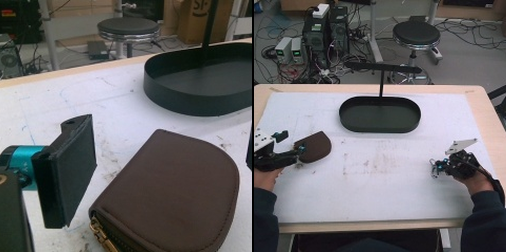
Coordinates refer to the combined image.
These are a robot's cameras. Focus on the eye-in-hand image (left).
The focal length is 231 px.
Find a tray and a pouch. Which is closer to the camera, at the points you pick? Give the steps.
Tray: at (224, 103), depth: about 28.6 cm
Pouch: at (176, 196), depth: about 15.7 cm
Comparison: 15.7 < 28.6
Closer: pouch
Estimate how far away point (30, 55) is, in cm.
193.2
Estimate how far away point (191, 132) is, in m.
0.264
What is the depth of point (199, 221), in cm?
14.4
